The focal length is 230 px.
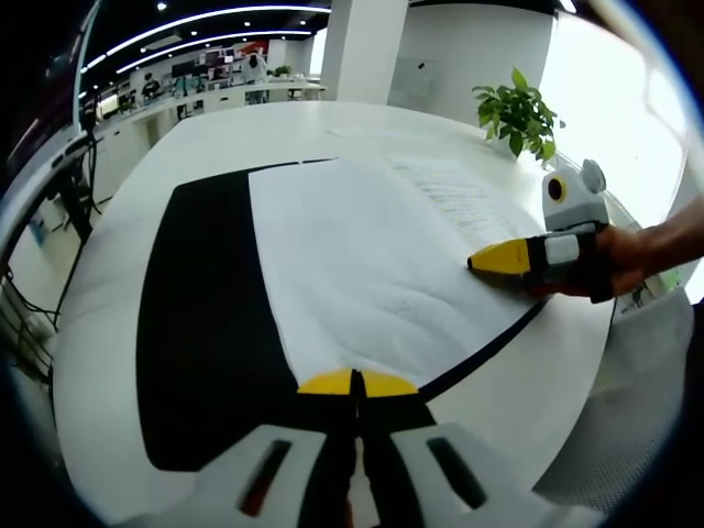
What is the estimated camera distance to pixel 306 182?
0.853 feet

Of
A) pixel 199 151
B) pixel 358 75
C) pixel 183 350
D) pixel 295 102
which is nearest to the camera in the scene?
pixel 183 350

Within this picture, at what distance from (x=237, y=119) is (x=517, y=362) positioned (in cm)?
78.9

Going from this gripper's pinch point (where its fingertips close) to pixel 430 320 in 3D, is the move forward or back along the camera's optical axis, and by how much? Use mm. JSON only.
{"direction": "forward", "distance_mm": 34}

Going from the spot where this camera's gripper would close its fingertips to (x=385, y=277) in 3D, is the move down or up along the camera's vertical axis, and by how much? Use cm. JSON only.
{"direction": "up", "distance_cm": 4.8}

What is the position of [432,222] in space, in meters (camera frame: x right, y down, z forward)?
(0.081, -0.043, 0.228)

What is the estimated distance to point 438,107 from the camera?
2351 mm

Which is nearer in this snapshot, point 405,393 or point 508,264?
point 405,393

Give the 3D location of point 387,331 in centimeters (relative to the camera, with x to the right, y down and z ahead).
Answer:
(2.1, 4.3, 14.1)

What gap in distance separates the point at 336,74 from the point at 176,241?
2890 millimetres

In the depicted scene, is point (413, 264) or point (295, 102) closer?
point (413, 264)

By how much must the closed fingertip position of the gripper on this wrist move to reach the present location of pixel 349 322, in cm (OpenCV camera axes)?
(-0.7, -2.2, 2.7)

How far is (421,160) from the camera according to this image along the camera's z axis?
0.362 meters

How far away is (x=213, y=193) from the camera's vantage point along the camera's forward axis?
0.756 feet

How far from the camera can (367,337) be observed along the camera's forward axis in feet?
0.450

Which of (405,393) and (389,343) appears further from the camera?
(389,343)

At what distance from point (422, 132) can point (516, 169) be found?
1.084ft

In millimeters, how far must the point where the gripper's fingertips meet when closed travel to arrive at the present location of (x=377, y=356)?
17

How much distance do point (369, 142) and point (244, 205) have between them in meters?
0.304

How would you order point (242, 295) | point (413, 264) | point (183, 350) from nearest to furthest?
point (183, 350) < point (242, 295) < point (413, 264)

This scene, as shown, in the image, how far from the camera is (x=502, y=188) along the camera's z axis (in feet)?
1.254

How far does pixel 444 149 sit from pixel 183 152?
59.4 cm

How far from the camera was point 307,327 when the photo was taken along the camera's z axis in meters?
0.137

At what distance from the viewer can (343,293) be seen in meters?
0.158

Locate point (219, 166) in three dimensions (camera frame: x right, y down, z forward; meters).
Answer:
(-0.202, -0.146, 0.282)

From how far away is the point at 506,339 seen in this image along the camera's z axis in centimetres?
14.7

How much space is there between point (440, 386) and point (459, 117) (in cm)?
301.7
